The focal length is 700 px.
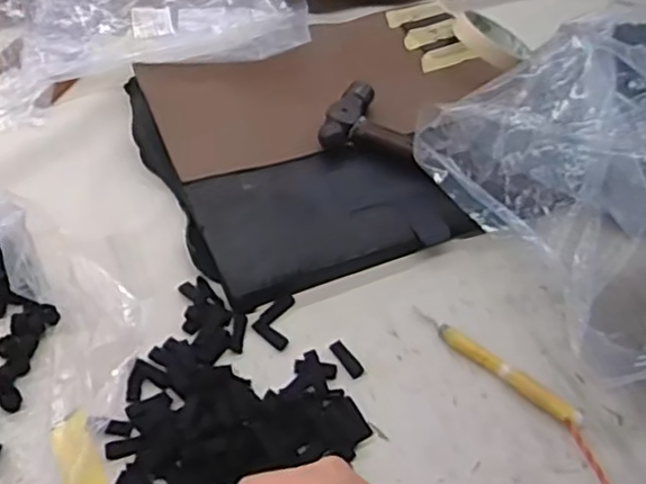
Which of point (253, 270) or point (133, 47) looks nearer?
point (253, 270)

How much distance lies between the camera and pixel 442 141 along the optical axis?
60.8cm

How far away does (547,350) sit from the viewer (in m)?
0.539

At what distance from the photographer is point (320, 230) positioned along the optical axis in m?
0.550

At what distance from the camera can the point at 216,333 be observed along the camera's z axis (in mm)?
500

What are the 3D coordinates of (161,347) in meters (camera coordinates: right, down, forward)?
(-0.115, 0.074, 0.496)

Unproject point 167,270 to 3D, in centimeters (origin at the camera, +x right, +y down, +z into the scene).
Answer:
(-12.0, 2.2, 53.5)

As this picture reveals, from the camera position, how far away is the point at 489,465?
48.0 centimetres

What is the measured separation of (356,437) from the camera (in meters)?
0.471

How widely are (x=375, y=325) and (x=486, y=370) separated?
8.3cm

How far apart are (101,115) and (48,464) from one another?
0.313m

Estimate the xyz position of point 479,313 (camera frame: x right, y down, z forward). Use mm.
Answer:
(118, 53, 554)

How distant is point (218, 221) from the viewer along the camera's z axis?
0.547m

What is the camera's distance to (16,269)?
452 mm

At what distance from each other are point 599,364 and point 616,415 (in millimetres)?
36

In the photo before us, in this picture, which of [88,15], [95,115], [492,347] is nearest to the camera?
[492,347]

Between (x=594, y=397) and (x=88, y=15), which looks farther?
(x=88, y=15)

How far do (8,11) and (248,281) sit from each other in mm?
409

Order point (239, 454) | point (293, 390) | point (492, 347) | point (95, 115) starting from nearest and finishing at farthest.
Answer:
point (239, 454), point (293, 390), point (492, 347), point (95, 115)

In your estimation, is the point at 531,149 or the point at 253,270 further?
the point at 531,149

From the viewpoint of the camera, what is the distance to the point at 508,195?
574 millimetres

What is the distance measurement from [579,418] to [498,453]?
0.061 metres

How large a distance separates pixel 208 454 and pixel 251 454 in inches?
1.03
